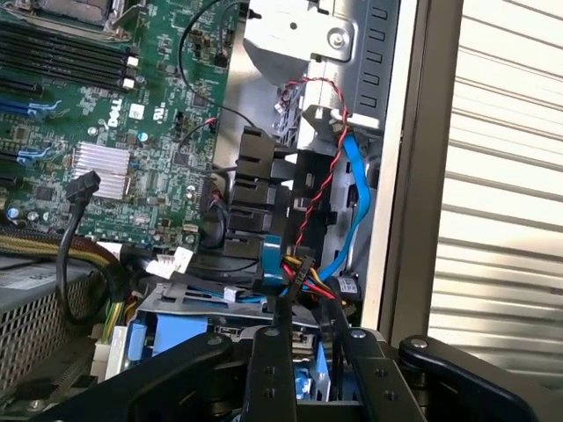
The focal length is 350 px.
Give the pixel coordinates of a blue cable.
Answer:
(361, 186)

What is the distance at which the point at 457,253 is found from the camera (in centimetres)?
41.6

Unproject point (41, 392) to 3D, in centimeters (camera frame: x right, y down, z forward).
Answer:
(-13.7, 10.2, 19.6)

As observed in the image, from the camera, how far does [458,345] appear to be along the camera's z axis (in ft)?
1.35

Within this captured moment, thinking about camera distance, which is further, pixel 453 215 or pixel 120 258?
pixel 453 215

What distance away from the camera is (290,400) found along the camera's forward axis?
0.07m

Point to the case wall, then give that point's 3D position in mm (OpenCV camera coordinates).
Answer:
(401, 176), at (72, -23, 207)

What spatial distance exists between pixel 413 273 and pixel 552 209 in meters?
0.37

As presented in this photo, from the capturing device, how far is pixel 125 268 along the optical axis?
0.26 meters

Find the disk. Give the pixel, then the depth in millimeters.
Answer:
[303, 387], 217 millimeters

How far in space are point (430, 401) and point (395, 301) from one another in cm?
10.3

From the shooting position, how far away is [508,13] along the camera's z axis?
43.3 centimetres

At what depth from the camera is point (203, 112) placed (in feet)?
1.10

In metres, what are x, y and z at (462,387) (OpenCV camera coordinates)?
(0.048, 0.045, 0.090)

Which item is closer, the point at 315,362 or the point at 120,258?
the point at 315,362

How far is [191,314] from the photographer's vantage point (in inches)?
7.82

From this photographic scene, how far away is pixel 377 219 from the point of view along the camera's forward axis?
202 mm

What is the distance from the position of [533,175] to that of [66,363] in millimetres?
533

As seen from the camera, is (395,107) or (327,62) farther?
(327,62)

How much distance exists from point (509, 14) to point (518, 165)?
0.19m
